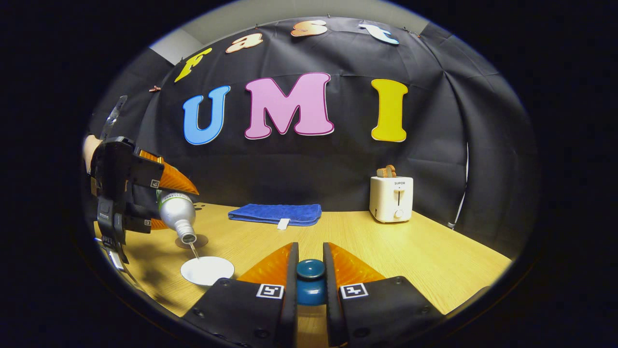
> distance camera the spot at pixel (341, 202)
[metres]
0.683 metres
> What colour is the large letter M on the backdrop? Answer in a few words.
Pink
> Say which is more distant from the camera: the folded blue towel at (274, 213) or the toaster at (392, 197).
The folded blue towel
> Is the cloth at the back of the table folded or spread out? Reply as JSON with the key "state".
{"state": "folded"}
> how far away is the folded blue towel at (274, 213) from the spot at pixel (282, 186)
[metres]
0.152 metres
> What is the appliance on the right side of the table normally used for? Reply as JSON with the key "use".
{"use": "toasting bread"}
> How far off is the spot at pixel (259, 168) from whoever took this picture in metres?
0.679 metres
